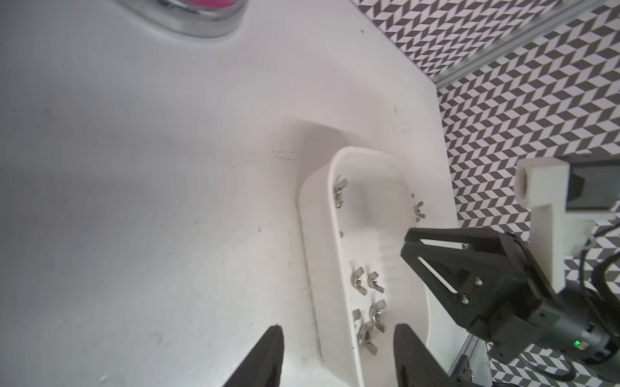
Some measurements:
Question: What's the straight distance from pixel 500,266 over to the box located at 330,207?
Answer: 14 cm

Question: what depth is the box located at 330,207 at
Answer: 19 cm

Question: Estimate depth: pixel 416,172.
Answer: 47 cm

Question: What's the distance to pixel 500,266 from the camera position?
Answer: 16 cm

Question: Give the depth of pixel 463,173 relative to the camera.
Answer: 66 cm

Question: quick check: pixel 186,167 or pixel 100,161 closer to cam?
Answer: pixel 100,161

Question: Pixel 366,224 is how far from the camera?
Answer: 31 cm

